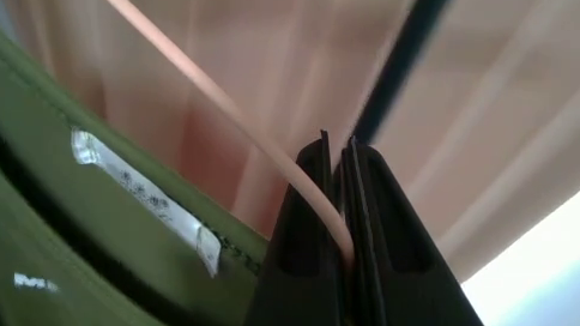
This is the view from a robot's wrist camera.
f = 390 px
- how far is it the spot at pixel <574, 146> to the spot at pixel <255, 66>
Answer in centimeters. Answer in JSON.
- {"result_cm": 60.1}
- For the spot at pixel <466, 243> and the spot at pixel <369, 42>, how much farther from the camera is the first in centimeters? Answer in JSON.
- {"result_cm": 41.3}
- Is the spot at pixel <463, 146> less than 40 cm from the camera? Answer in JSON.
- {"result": false}
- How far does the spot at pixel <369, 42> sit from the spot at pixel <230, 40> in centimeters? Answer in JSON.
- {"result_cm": 19.0}
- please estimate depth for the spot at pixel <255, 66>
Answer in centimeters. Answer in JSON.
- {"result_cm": 55.1}
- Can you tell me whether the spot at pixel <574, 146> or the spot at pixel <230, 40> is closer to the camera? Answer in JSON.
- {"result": "spot at pixel <230, 40>"}
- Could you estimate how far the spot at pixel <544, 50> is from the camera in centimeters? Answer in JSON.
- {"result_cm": 56.3}
